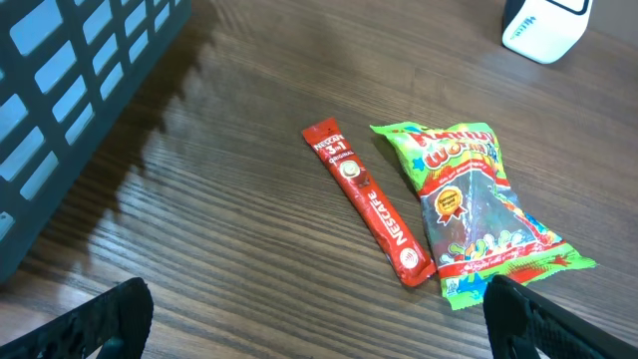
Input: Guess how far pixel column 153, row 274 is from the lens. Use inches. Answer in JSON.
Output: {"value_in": 8.2}
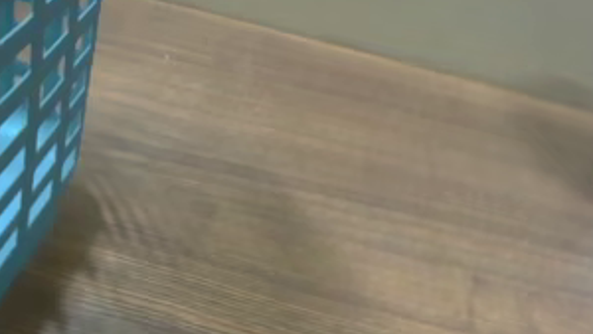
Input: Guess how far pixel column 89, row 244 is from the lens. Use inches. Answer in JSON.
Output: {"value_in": 14.1}
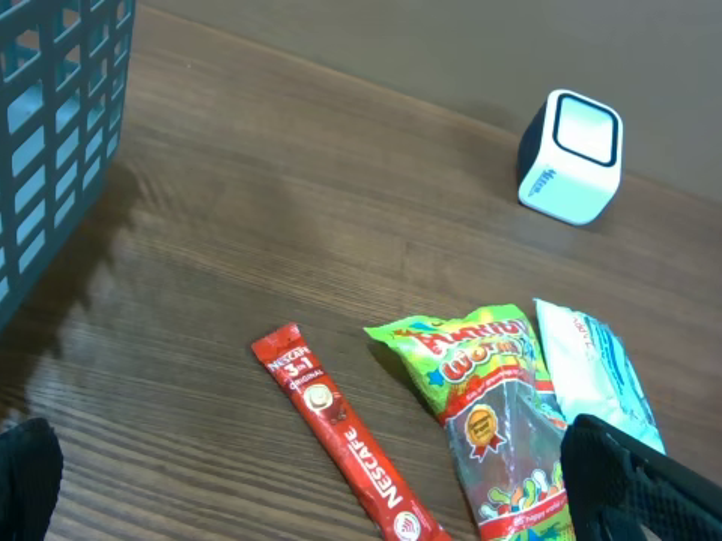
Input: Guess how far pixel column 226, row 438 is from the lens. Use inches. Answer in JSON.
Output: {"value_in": 10.7}
